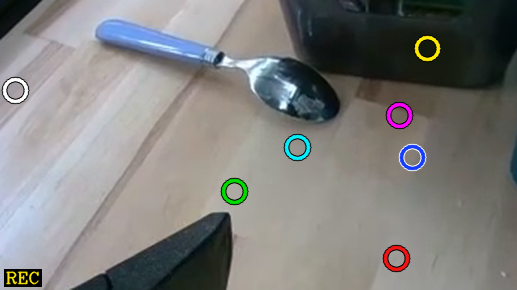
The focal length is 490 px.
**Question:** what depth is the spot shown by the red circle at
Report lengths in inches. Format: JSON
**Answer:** {"result_in": 8.2}

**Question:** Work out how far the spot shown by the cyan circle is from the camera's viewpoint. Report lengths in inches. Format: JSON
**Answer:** {"result_in": 9.9}

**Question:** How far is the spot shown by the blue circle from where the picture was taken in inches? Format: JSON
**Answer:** {"result_in": 9.3}

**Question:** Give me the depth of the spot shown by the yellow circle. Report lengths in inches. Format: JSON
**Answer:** {"result_in": 9.2}

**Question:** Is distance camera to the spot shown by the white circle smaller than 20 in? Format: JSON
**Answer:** {"result": true}

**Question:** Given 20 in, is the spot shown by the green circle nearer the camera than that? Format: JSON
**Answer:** {"result": true}

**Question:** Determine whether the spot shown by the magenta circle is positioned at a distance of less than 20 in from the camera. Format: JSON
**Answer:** {"result": true}

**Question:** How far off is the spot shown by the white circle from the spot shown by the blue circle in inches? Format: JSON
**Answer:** {"result_in": 9.1}

